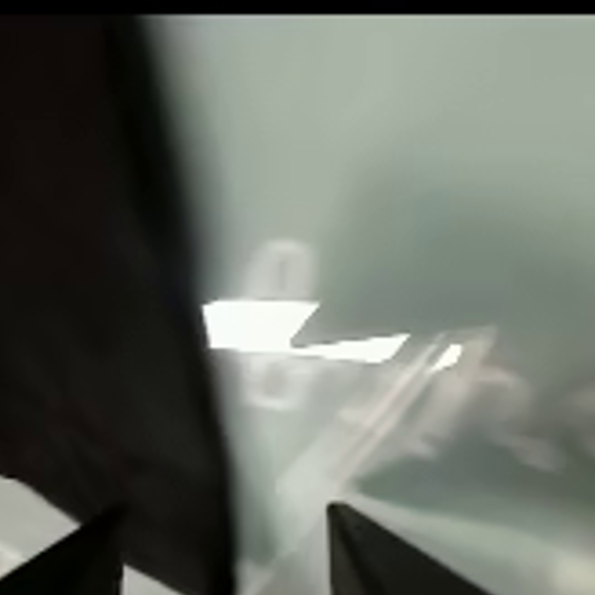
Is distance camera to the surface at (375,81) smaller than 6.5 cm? Nope
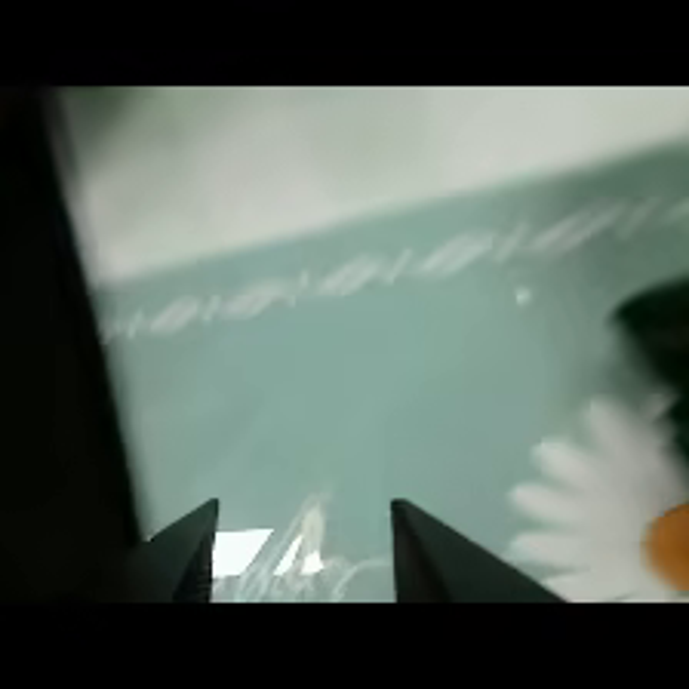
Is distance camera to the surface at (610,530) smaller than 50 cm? Yep
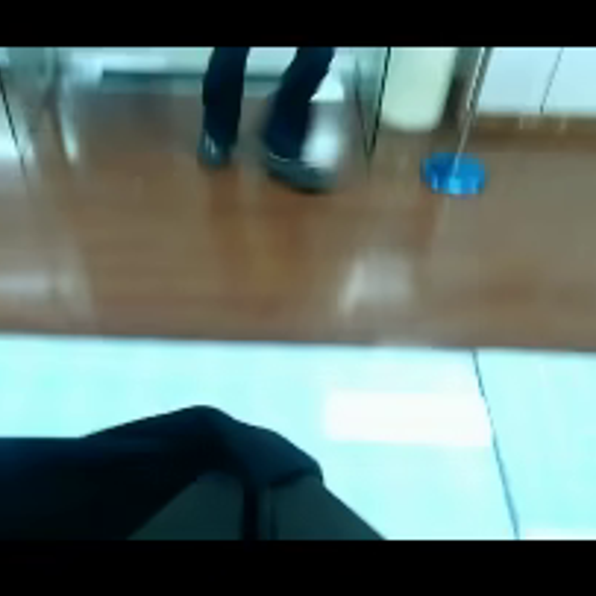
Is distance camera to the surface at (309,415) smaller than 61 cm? Nope
